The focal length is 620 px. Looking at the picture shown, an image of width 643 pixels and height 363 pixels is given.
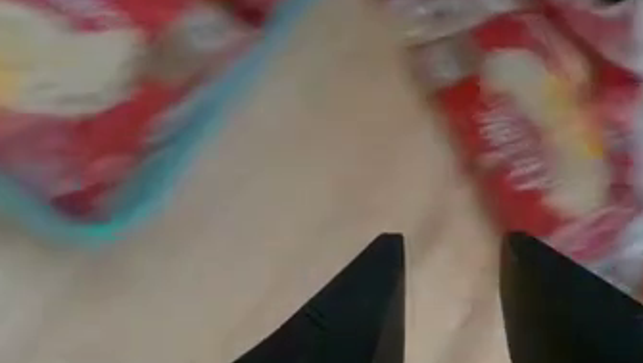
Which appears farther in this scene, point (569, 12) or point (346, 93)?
point (569, 12)

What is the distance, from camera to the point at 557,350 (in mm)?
74

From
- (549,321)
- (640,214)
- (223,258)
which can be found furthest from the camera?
(640,214)

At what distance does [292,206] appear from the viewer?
11.81 inches

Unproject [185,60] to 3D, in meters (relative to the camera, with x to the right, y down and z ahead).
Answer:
(-0.053, -0.048, 0.249)

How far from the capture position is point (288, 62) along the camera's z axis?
0.319 m

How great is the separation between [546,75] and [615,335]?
0.346 metres

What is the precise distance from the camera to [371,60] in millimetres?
343

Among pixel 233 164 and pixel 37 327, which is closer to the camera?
pixel 37 327

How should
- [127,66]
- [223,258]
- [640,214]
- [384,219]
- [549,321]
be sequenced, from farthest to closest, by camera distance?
[640,214] > [384,219] > [223,258] > [127,66] > [549,321]

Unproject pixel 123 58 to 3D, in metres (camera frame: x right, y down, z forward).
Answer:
(-0.073, -0.046, 0.239)

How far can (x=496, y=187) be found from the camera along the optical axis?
348mm

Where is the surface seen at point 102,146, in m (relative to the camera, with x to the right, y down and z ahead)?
(-0.077, -0.013, 0.230)

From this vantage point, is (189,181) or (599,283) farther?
(189,181)

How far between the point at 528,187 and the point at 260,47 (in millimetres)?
183

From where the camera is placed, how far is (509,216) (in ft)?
1.133

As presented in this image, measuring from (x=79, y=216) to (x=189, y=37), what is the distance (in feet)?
0.264

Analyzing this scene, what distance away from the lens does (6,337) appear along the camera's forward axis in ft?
0.777

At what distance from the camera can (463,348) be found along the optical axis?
32.1 cm

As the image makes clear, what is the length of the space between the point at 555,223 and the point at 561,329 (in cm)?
30.2

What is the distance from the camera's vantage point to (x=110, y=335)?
0.252 m

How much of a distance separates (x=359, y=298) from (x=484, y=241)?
0.928 feet

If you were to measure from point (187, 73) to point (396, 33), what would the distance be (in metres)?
0.151
